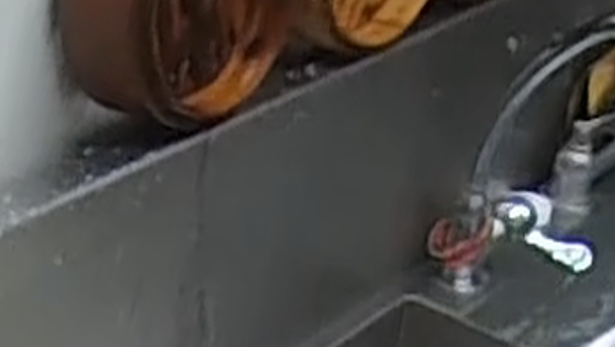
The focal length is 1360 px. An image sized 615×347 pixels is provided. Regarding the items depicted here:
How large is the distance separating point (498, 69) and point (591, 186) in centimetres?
17.7

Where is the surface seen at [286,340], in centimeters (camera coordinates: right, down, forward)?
(-1.7, 13.5, 109.5)

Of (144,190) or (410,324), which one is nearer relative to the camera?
(144,190)

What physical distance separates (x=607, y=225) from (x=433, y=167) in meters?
0.239

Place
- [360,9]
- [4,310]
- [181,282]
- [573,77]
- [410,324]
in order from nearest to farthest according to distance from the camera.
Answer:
1. [4,310]
2. [181,282]
3. [360,9]
4. [410,324]
5. [573,77]

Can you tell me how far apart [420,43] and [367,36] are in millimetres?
40

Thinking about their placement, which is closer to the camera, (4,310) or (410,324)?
(4,310)

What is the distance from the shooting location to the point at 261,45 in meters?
0.875

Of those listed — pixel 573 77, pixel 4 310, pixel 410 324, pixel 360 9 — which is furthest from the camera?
pixel 573 77

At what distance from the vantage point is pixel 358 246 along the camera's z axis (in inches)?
42.44

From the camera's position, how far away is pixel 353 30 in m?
0.963

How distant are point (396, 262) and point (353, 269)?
46 mm

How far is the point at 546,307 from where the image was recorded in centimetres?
114.7

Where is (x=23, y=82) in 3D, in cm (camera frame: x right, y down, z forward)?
(-16.6, -5.4, 78.3)

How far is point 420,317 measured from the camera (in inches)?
41.70

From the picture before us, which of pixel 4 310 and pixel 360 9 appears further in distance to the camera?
pixel 360 9

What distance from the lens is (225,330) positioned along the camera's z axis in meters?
1.047

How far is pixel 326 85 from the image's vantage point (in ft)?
3.048

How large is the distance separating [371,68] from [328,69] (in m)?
0.040

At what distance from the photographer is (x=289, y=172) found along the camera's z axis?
0.978 m

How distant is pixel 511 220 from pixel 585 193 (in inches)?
6.54

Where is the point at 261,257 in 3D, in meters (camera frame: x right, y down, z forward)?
(-0.035, 0.064, 1.026)

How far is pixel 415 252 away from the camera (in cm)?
113.6
